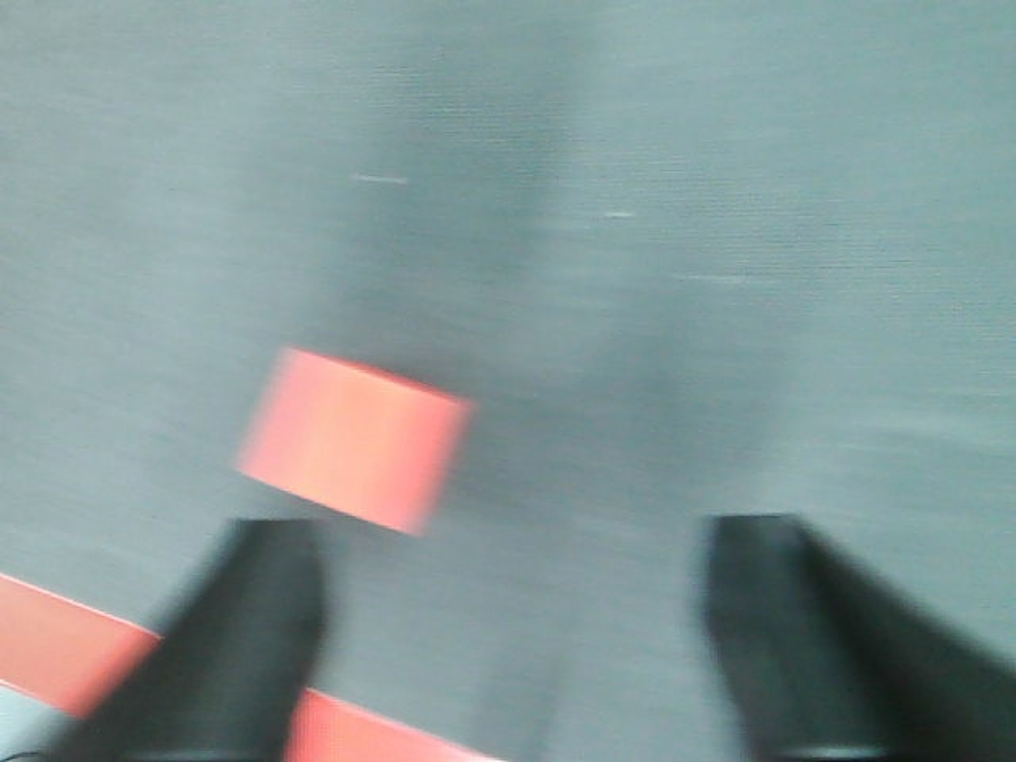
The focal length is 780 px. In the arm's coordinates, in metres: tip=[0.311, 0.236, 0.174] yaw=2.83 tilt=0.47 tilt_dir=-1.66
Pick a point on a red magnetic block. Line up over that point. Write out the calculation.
Red magnetic block: pixel (354, 437)
Where the gripper would land: (539, 494)
Error right in the picture ≈ -0.045 m
Error up in the picture ≈ 0.015 m
Picture right, in the arm's axes = (cos(yaw), sin(yaw)) = (cos(2.83), sin(2.83)) = (-0.952, 0.307)
Picture up, in the arm's axes = (-sin(yaw), cos(yaw)) = (-0.307, -0.952)
Move = error right × picture right + error up × picture up = -0.045 × (-0.952, 0.307) + 0.015 × (-0.307, -0.952) = (0.038, -0.028) m
Goal = tip + move = (0.311, 0.236) + (0.038, -0.028) = (0.349, 0.208) m
Distance to move = √(0.038² + (-0.028)²) = 0.047 m
Lined up before the move (within 0.02 m)? 0.047 ≥ 0.02, so no
